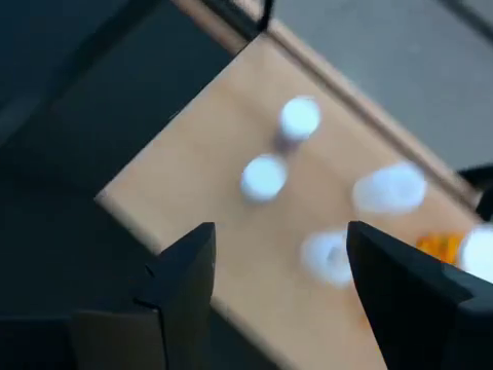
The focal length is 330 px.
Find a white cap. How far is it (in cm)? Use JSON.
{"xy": [265, 171], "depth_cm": 21.4}
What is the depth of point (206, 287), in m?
0.092
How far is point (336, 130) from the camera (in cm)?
28.8
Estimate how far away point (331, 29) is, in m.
1.281
